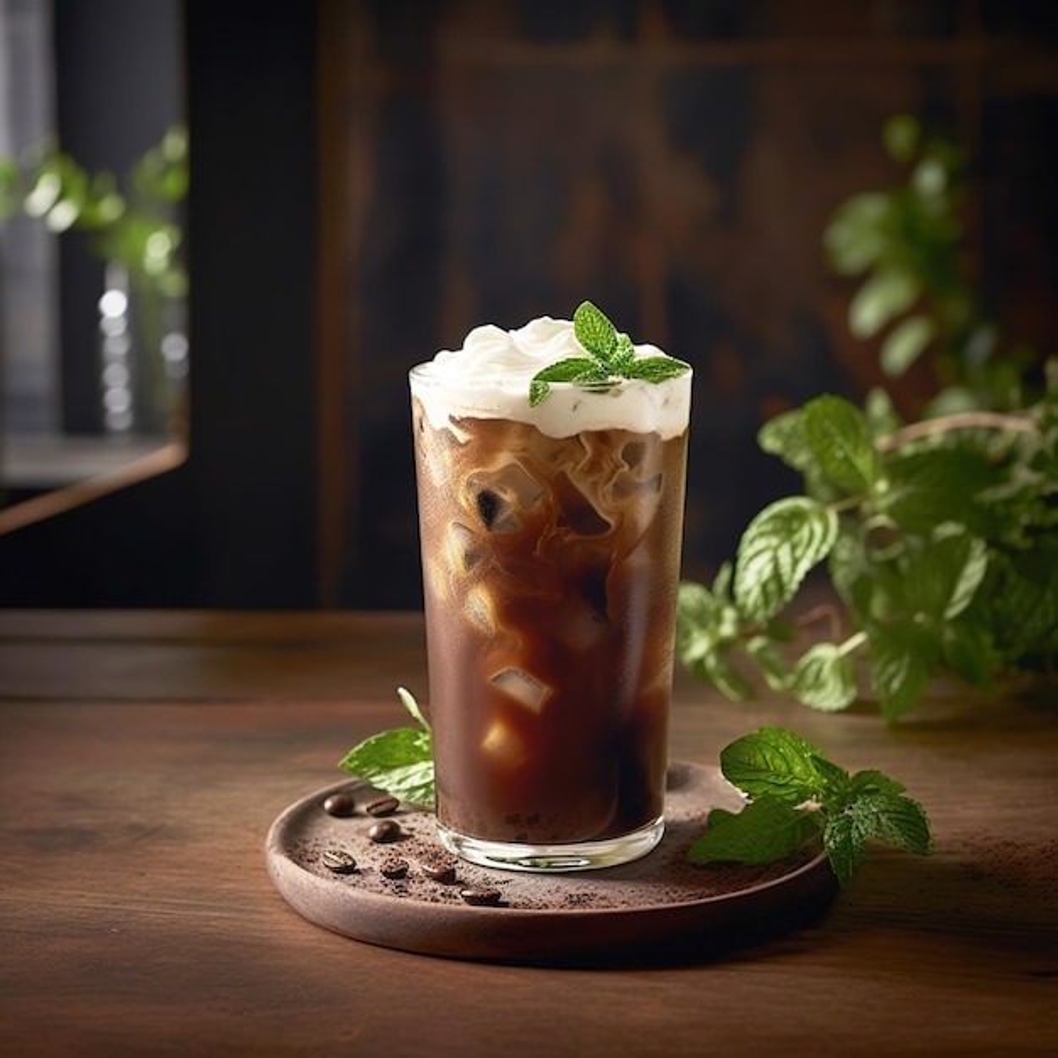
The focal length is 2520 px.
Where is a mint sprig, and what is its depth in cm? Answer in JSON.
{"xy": [889, 558], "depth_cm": 102.0}
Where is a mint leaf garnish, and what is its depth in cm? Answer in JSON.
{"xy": [807, 807], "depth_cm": 80.3}
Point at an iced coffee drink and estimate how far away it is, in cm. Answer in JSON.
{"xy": [548, 597], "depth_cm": 75.8}
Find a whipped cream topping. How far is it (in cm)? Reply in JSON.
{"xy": [563, 408], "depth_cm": 74.4}
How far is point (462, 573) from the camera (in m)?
0.77
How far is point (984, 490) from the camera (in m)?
0.98
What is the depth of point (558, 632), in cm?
76.0
